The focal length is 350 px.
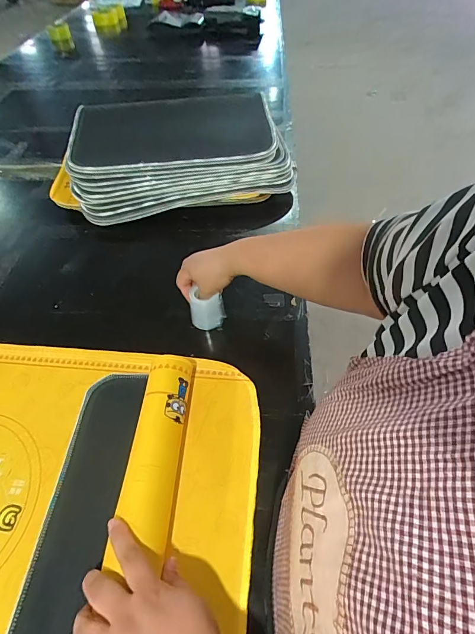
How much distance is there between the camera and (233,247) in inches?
20.69

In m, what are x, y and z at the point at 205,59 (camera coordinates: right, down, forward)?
(-0.186, -1.509, 2.059)

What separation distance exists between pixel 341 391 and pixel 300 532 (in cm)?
10.4

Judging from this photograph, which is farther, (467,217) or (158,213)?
(158,213)

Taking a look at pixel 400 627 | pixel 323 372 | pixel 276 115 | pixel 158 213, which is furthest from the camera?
pixel 323 372

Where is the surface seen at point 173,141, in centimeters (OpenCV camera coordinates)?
(-18.2, -49.6, 99.2)

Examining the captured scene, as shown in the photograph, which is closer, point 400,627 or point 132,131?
point 400,627

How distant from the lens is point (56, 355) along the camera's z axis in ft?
1.894

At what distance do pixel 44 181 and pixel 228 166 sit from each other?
51.5cm

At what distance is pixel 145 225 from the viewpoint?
0.779 m

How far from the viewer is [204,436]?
0.481 metres

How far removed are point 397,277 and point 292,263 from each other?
0.172 metres

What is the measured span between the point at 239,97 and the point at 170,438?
100.8 cm

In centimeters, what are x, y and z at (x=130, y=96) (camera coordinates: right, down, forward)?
(-41.4, -84.7, 135.1)

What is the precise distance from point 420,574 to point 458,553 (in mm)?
19

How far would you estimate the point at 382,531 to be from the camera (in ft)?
0.585

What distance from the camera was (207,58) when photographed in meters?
2.048

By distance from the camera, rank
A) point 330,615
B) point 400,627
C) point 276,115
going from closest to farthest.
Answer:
point 400,627 < point 330,615 < point 276,115

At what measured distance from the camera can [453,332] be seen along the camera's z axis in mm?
206

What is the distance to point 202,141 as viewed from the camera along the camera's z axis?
0.979m

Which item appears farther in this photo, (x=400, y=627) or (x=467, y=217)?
(x=467, y=217)

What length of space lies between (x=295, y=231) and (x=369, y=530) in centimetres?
35.5

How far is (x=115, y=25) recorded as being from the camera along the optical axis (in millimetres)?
2191
